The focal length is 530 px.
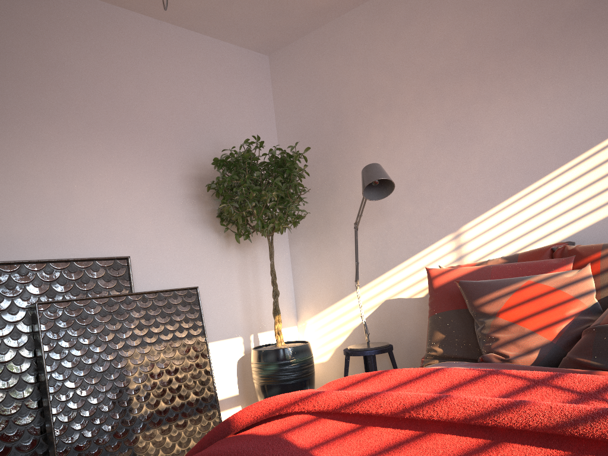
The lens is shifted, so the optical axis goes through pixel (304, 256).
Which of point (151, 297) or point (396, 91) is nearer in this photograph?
point (151, 297)

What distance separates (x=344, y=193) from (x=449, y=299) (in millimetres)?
1523

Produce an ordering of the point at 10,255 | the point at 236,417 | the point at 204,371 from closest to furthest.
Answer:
the point at 236,417 < the point at 10,255 < the point at 204,371

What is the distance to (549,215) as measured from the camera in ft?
9.76

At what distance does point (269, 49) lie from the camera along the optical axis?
435 cm

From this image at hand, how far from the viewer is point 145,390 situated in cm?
305

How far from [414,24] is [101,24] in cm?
204

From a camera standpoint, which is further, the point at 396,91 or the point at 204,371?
the point at 396,91

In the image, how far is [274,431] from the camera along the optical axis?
5.12 ft

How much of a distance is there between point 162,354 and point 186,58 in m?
2.15

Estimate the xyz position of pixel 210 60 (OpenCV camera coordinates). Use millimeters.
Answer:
(-712, -1493, 4004)

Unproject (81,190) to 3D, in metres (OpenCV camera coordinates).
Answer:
(-1.34, -0.40, 3.15)

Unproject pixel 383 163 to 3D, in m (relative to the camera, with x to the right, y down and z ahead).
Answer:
(0.56, -0.66, 3.72)

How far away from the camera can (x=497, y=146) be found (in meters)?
3.16

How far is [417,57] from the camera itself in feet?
11.5

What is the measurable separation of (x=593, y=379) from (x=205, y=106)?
3.28 metres

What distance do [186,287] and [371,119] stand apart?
1.76 meters

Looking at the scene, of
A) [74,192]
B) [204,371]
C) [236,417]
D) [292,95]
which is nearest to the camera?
[236,417]

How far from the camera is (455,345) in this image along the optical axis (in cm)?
254

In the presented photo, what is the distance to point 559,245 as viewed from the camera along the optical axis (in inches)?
111

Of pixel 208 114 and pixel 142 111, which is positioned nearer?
pixel 142 111

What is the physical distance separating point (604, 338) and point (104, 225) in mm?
2714

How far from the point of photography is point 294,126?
4.30 m
